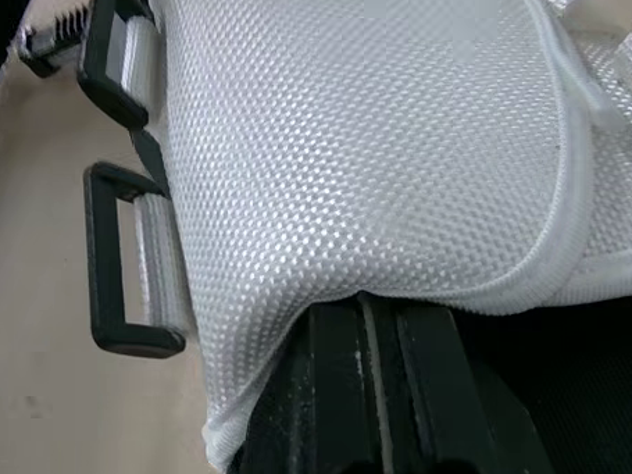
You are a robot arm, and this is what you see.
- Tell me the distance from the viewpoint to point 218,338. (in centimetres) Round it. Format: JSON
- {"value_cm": 7}
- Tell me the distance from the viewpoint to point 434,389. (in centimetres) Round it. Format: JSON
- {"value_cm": 6}
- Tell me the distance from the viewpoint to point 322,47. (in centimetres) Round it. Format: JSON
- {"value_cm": 9}
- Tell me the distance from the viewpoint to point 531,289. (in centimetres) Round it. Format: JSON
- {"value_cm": 8}
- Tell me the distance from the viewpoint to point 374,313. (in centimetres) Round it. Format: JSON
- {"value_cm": 7}
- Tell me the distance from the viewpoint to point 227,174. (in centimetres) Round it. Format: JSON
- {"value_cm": 8}
